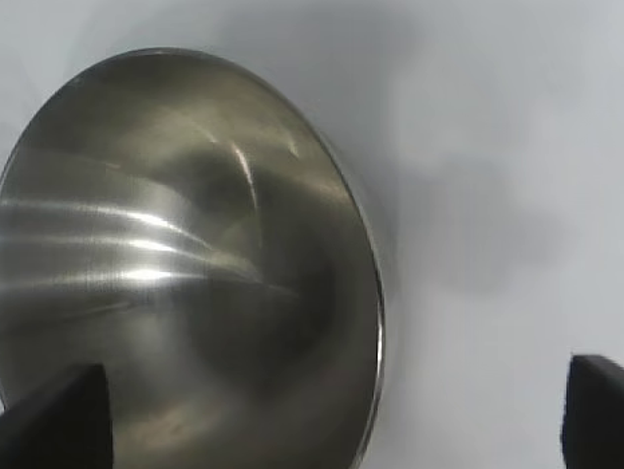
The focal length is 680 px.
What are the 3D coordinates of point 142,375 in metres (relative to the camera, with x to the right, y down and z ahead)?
(-0.083, 0.069, 0.338)

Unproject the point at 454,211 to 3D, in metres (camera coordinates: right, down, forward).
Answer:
(0.066, -0.011, 0.318)

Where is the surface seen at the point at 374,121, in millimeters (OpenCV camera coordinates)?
(31, -56, 337)

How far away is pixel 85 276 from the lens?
13.18 inches

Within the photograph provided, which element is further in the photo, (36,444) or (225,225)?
(225,225)

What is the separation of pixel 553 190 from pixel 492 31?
79 millimetres

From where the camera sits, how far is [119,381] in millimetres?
331

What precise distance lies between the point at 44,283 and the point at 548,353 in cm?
22.9

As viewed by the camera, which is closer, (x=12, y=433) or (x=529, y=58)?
(x=12, y=433)

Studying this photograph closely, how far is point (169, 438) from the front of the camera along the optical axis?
12.57 inches

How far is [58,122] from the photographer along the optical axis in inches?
11.76

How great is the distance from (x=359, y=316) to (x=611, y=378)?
0.677 feet

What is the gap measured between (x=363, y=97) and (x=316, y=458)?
17.2 centimetres

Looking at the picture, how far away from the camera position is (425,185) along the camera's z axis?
32.5 centimetres

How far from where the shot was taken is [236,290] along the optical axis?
0.347 metres

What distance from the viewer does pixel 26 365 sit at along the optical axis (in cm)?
31.0

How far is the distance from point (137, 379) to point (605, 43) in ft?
0.861

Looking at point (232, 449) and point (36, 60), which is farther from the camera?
point (36, 60)

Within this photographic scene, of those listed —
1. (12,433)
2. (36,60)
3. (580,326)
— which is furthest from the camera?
(36,60)

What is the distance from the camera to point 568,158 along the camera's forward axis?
0.974ft

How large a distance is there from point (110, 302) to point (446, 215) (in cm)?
17.0

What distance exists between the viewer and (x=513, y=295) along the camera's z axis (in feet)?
0.998

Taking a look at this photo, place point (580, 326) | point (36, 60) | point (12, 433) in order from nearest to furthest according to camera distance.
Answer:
1. point (12, 433)
2. point (580, 326)
3. point (36, 60)
